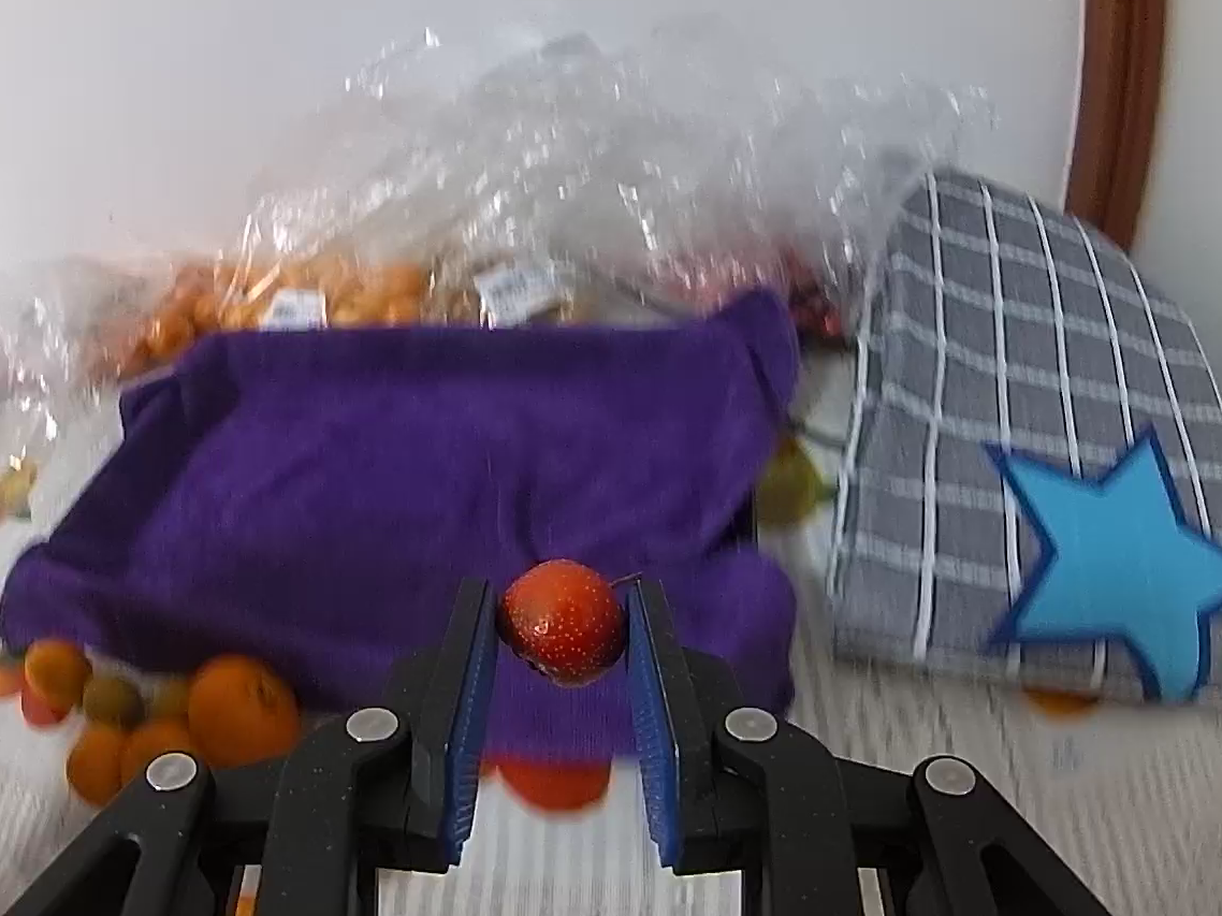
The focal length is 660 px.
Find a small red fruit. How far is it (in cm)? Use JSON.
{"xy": [562, 619], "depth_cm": 10.7}
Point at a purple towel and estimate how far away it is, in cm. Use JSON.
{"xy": [300, 497], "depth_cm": 31.4}
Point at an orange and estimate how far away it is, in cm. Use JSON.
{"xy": [246, 721], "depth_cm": 19.4}
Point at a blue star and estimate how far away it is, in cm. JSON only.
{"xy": [1123, 565], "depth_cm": 20.1}
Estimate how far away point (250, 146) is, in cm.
45.7
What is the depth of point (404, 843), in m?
0.062
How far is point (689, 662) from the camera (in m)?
0.092
